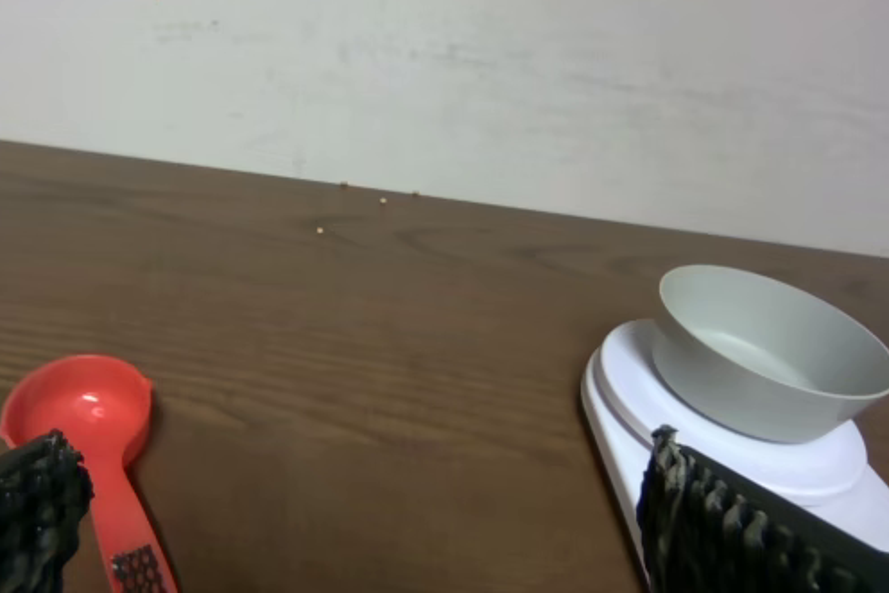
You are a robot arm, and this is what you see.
If you faced the camera, which of your ears, right or left, would be nearer to the red scoop at pixel (83, 396)?
Right
Is nudging the red scoop at pixel (83, 396) to the right in the camera frame the way to close the gap between it and the gripper?
Yes
Suppose the image is mirrored so that its left and right trade places. Is the white scale at pixel (819, 473) then on the right or left side?
Left
Pushing the white scale at pixel (819, 473) from its left side in the image, would it travel toward the middle or the edge of the photo?
The edge
